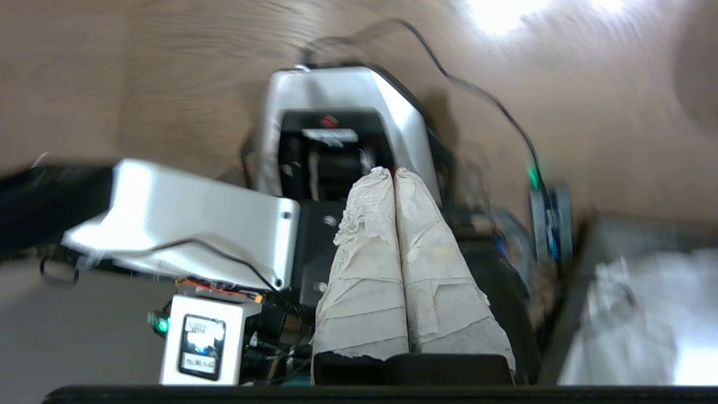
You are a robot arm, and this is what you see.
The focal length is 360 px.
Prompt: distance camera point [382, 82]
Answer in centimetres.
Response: Its depth is about 80.0 cm.

